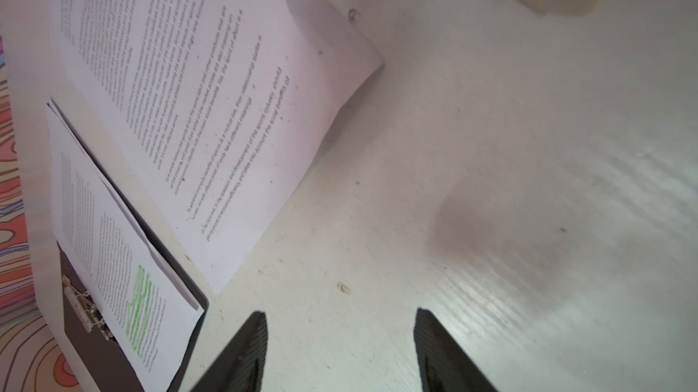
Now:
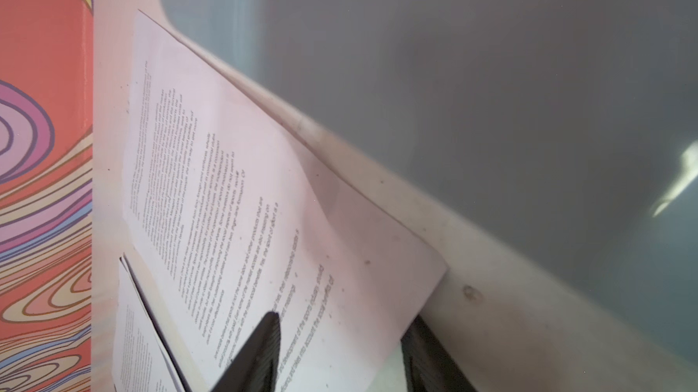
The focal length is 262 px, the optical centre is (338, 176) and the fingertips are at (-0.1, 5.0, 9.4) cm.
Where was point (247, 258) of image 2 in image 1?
[204, 77]
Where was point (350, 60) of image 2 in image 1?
out of view
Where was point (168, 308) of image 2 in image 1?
[114, 140]
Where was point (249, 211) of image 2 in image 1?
[209, 25]
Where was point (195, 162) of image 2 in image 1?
out of view
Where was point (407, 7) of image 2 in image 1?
out of view
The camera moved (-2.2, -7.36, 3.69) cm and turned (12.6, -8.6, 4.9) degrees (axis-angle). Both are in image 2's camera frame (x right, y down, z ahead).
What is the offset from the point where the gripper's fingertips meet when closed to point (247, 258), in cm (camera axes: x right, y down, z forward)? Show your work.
In image 1: (204, 77)
Lens distortion: small, but non-square pixels can throw off triangulation
Depth by eye ~ 15.7 cm
Right of the camera ~ -5.4 cm
Down from the camera ~ 4.6 cm
Offset = (right, down, depth) - fingertips = (-5.4, 4.6, 15.7) - (-0.1, 5.0, 9.4) = (-5.3, -0.4, 6.3) cm
Between the fingers? no
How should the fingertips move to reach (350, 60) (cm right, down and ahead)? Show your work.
In image 1: out of view, so can't triangulate
Depth by eye ~ 9.9 cm
Right of the camera ~ 0.4 cm
Down from the camera ~ -4.1 cm
Offset = (right, down, depth) - fingertips = (0.4, -4.1, 9.9) - (-0.1, 5.0, 9.4) = (0.5, -9.1, 0.5) cm
Between the fingers? no
